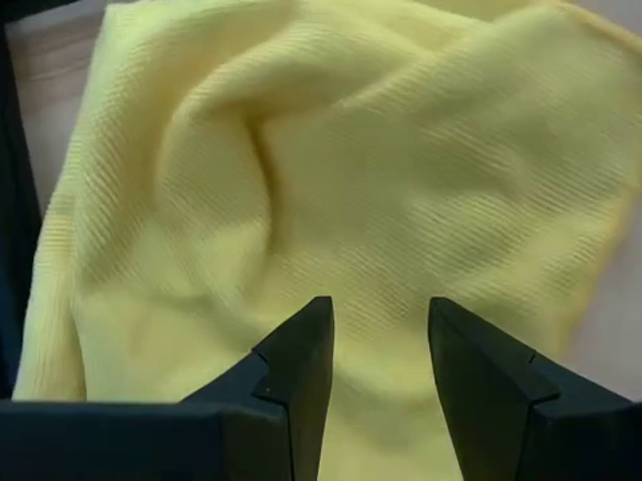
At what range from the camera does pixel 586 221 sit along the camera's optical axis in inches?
5.31

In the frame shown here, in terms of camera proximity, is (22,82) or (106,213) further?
(22,82)

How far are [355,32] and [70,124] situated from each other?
0.396ft

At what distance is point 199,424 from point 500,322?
12.1 cm

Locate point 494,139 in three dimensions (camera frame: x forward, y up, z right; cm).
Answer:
(12.9, 3.1, 5.3)

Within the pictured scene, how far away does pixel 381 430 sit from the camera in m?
0.144

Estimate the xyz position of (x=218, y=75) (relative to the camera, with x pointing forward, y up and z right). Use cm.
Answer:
(12.8, 4.8, -3.0)

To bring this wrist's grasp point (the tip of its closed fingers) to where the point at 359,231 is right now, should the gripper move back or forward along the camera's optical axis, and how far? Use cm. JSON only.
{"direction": "forward", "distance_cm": 3.5}

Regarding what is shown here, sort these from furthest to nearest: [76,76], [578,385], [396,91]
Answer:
[76,76]
[396,91]
[578,385]

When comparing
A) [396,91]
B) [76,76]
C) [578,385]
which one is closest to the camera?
[578,385]

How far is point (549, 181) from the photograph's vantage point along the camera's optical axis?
0.134 metres

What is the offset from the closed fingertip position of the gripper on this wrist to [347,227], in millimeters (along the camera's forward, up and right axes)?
(35, 24, -8)

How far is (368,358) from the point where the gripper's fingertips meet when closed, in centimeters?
4.0

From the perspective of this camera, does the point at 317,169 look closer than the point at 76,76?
Yes

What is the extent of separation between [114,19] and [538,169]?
0.141 m

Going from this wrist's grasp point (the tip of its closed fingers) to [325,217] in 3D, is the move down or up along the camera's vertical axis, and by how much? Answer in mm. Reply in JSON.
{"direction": "up", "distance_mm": 28}

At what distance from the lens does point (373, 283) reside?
143 mm

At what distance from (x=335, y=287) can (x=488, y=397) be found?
80 millimetres

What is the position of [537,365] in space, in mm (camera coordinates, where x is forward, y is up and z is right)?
(67, -20, 35)

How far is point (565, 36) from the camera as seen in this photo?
0.128 meters

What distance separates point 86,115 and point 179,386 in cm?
8.9

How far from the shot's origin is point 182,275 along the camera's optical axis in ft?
0.469

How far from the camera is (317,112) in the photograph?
0.132 meters

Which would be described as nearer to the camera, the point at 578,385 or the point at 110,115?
the point at 578,385

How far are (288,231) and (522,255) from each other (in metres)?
0.078

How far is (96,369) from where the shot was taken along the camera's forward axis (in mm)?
143

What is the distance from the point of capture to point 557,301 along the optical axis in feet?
0.441
